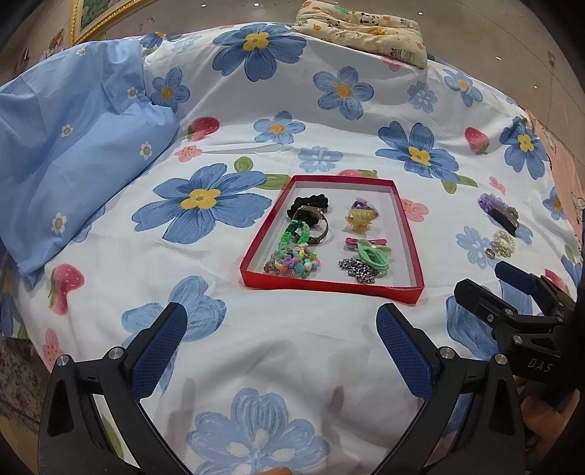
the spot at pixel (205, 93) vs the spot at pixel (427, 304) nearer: spot at pixel (427, 304)
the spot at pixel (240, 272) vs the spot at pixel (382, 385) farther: spot at pixel (240, 272)
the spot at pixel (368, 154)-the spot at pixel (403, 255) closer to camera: spot at pixel (403, 255)
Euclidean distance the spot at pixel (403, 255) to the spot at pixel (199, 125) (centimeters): 67.8
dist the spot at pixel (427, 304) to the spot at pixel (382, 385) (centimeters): 11.2
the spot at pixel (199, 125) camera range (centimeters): 62.5
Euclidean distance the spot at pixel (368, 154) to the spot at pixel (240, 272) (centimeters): 47.3
